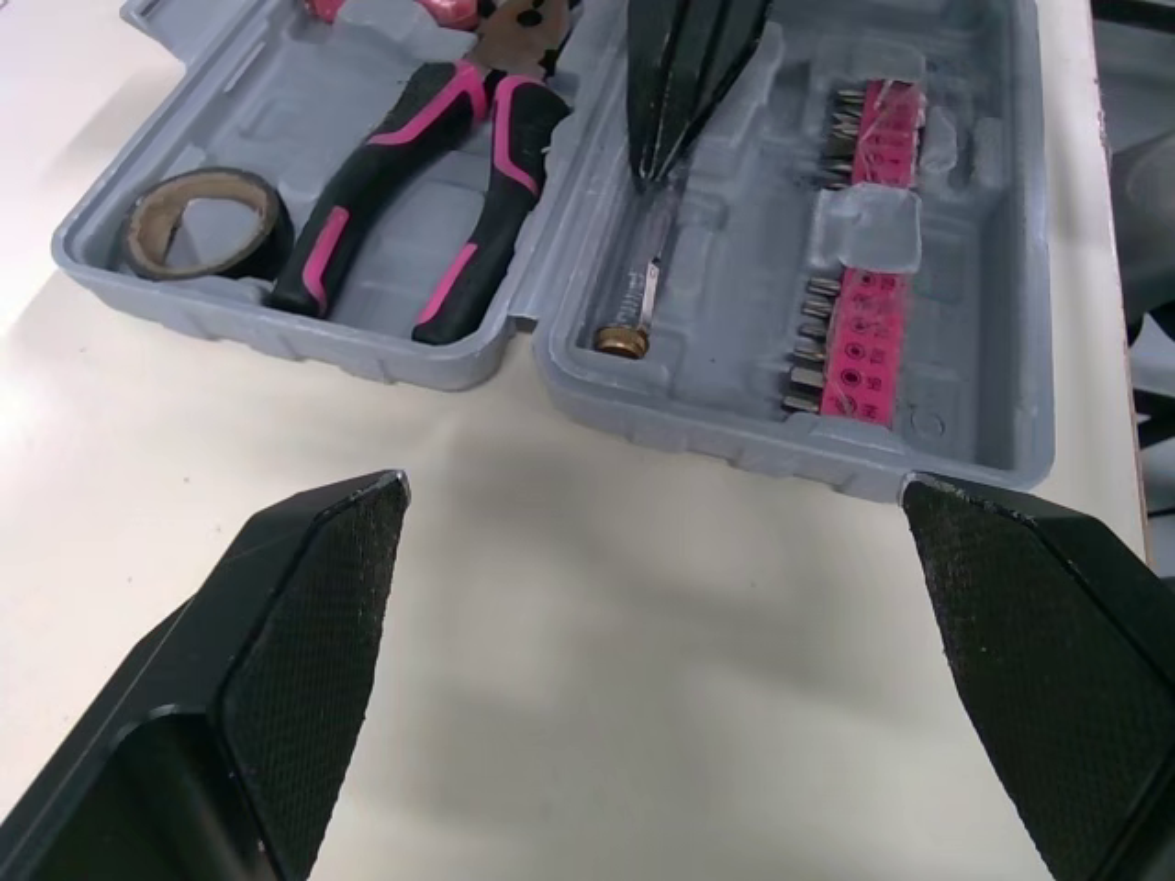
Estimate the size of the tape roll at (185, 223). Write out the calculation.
Physical span ≈ 4.5 cm
Opposite edges: (125, 223), (292, 223)
Span in pixels = 292 - 125 = 167 px
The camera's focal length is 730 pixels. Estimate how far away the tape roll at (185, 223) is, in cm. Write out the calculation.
Depth = focal length × physical span / span in pixels = 730 × 4.5 / 167 = 19.7 cm
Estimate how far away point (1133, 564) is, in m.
0.07
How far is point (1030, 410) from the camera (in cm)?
16.4
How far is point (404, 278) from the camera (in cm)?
19.1
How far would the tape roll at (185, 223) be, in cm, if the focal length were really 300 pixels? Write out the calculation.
Depth = focal length × physical span / span in pixels = 300 × 4.5 / 167 = 8.1 cm
